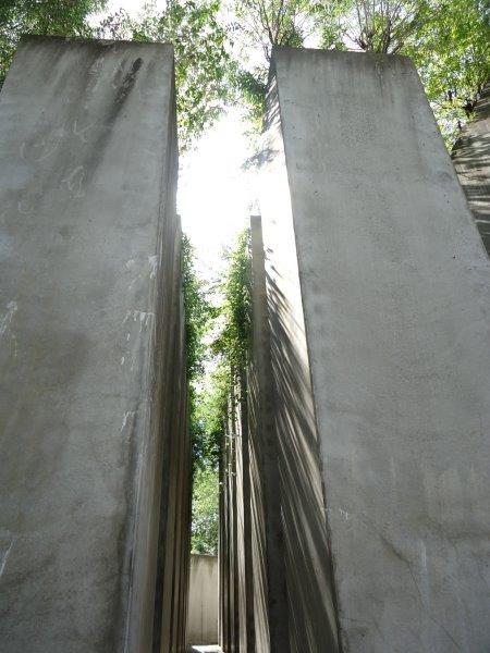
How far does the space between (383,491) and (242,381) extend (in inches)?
215

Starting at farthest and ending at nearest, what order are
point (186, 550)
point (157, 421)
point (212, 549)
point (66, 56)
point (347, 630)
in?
point (212, 549) > point (186, 550) > point (66, 56) > point (157, 421) > point (347, 630)

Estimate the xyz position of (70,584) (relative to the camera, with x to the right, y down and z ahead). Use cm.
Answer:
(-90, 132, 248)

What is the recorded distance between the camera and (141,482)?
9.23 ft

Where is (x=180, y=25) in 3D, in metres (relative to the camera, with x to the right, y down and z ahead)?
(-1.14, -5.28, 8.49)

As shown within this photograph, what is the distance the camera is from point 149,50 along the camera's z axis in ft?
15.4

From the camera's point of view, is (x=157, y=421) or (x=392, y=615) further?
(x=157, y=421)

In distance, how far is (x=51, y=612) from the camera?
2418mm

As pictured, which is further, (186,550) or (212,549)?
(212,549)

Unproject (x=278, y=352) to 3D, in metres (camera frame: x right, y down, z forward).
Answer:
(0.33, 0.26, 4.88)

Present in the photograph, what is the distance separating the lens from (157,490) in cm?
430

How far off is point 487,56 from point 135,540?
11.3 metres

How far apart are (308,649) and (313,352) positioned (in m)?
1.99

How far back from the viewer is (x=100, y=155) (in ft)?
13.2

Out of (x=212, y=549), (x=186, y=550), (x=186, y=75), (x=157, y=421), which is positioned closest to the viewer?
(x=157, y=421)

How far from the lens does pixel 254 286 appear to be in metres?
6.77

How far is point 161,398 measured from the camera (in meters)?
4.25

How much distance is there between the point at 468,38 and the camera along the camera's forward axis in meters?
9.34

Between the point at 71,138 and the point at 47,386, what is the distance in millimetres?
2246

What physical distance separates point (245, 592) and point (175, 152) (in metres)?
6.50

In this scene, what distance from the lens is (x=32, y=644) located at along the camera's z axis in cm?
234

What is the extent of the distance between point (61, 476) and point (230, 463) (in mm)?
8631

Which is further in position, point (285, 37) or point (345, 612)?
point (285, 37)
